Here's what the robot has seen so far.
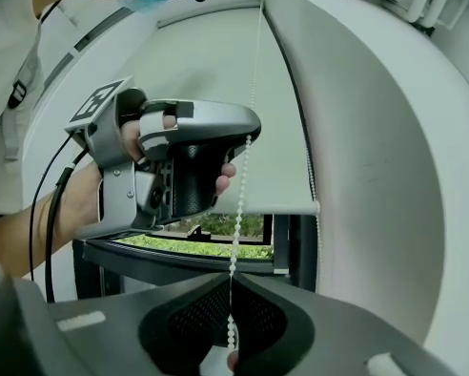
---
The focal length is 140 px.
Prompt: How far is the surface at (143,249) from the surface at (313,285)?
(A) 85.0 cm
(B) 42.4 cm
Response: B

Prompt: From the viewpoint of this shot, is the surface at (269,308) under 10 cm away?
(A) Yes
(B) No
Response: A

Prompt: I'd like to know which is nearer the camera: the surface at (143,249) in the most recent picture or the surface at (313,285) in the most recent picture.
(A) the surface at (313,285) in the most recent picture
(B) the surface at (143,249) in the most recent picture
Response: A

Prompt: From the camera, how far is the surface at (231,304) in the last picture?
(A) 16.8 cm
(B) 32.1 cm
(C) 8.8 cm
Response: C

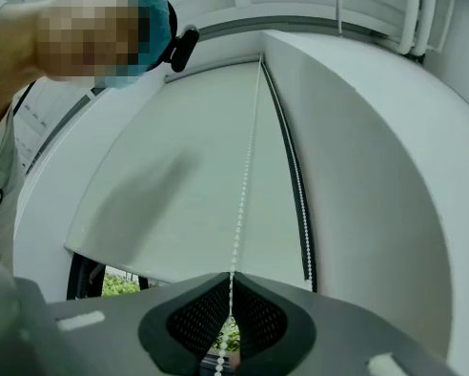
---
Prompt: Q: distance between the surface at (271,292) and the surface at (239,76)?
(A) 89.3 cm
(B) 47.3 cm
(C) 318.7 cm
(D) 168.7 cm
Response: A

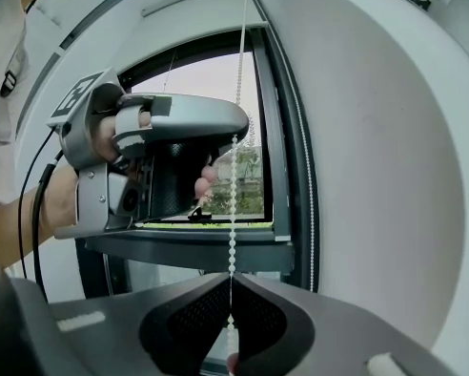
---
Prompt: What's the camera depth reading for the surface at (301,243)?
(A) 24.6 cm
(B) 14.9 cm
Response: A

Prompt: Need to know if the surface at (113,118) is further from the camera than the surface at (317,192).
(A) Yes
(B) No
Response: B

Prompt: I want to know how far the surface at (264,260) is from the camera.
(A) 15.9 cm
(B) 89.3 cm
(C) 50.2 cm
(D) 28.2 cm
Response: D

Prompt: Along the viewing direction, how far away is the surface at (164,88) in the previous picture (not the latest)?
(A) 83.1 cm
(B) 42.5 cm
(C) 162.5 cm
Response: A

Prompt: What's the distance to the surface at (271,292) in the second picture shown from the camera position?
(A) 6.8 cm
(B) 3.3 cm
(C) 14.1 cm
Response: A

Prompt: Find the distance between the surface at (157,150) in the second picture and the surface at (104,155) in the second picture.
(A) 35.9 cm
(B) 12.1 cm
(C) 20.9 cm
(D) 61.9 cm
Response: A

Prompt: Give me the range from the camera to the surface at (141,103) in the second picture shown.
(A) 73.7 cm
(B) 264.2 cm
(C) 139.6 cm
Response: A

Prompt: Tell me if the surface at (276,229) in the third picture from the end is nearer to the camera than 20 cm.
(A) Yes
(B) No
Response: B

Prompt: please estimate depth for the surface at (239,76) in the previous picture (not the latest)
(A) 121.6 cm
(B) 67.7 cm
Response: B

